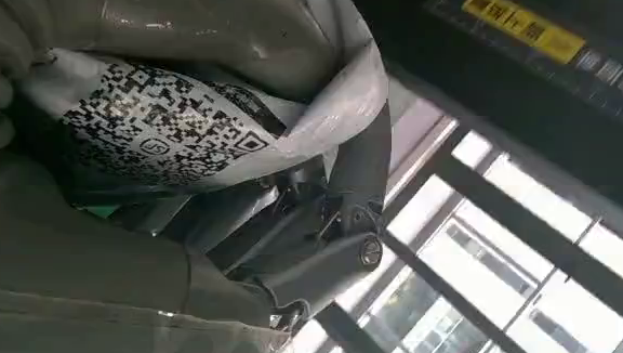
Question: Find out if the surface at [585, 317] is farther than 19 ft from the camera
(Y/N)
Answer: N

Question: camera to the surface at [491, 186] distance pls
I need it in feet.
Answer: 8.7 ft

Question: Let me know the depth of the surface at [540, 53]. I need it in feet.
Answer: 1.0 ft

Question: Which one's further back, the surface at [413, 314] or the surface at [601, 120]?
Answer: the surface at [413, 314]

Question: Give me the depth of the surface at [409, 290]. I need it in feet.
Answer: 8.9 ft

